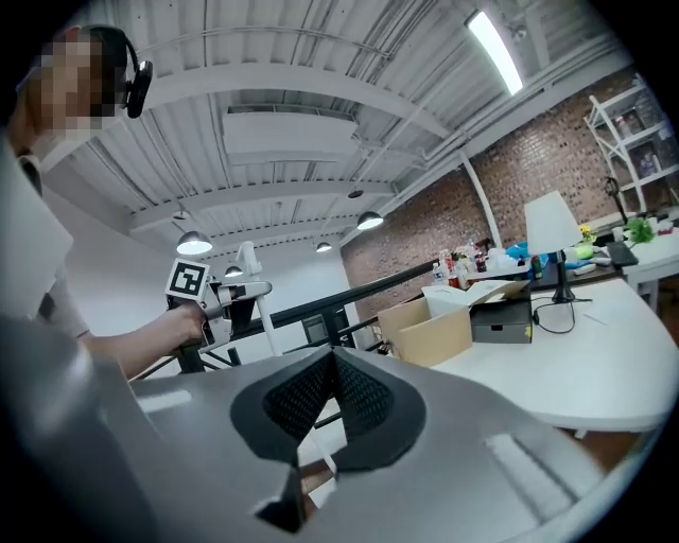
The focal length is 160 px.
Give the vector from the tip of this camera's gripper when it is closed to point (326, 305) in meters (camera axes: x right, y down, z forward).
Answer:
(-0.045, 0.169, 0.798)

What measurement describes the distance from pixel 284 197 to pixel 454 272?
8.991 ft

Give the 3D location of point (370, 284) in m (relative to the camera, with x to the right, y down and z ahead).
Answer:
(0.237, 0.116, 1.050)

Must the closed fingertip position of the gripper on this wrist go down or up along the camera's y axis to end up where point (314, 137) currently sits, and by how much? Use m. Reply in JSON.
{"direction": "up", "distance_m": 1.554}

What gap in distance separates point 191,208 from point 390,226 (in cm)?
445.2

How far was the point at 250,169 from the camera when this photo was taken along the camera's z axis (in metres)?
2.088

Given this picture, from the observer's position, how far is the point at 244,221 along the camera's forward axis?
3.581 metres

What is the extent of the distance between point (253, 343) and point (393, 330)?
5.621 m

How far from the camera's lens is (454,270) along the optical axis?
1047mm

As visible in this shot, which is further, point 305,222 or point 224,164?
point 305,222

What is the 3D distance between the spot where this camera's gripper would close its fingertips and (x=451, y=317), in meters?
0.430

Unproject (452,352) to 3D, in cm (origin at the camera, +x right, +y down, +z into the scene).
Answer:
(33.3, 24.3, 36.6)

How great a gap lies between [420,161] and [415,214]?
120.4 centimetres

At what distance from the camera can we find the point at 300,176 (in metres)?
2.671

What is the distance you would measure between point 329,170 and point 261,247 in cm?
395.3

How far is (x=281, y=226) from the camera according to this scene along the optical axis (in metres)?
4.457

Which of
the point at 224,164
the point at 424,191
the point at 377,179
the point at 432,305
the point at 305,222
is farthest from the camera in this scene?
the point at 305,222

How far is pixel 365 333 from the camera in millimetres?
6230

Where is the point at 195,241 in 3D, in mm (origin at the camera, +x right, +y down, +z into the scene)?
(-1832, -343, 1709)

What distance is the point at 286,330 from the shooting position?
543.2 centimetres

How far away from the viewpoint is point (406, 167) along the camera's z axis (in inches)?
121.28

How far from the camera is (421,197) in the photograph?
3.160m

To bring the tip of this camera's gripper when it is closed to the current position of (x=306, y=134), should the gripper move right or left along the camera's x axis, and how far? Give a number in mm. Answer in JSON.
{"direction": "left", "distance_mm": 317}

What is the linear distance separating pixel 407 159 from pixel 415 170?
0.881m

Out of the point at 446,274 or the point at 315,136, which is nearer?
the point at 446,274

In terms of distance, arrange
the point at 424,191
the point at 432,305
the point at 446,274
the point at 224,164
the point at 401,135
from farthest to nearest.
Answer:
1. the point at 424,191
2. the point at 401,135
3. the point at 224,164
4. the point at 446,274
5. the point at 432,305

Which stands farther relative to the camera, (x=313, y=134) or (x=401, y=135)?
(x=401, y=135)
